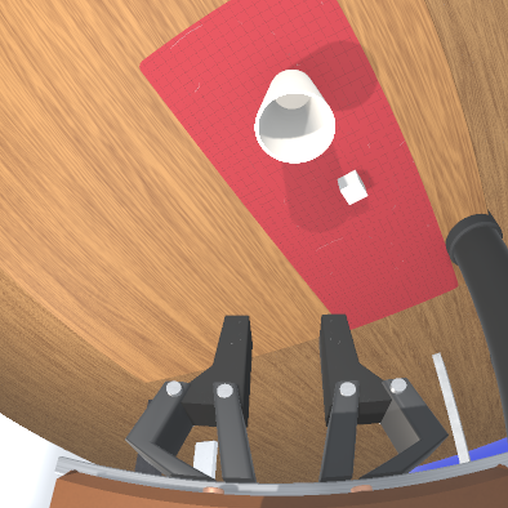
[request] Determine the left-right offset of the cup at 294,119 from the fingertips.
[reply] right: 13 mm
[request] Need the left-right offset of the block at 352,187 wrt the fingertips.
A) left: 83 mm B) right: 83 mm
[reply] B) right: 83 mm
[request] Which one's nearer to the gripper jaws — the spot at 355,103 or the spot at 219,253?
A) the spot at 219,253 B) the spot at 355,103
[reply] B) the spot at 355,103
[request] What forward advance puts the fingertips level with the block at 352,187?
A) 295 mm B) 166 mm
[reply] A) 295 mm
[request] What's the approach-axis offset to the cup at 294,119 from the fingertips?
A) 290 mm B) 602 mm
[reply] A) 290 mm
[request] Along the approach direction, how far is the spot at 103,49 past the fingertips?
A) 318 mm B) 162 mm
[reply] A) 318 mm
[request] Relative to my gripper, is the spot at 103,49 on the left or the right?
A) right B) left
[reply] B) left
